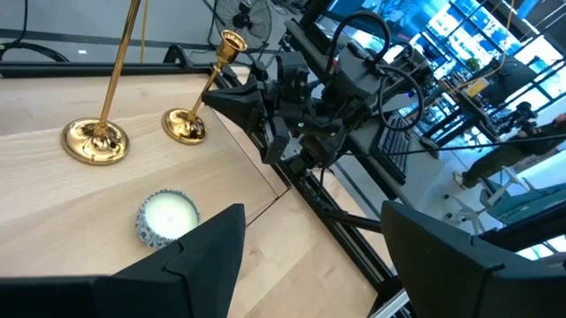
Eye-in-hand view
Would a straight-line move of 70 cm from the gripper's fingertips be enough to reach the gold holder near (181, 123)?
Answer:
yes
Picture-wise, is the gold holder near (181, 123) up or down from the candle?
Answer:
up
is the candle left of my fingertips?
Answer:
yes
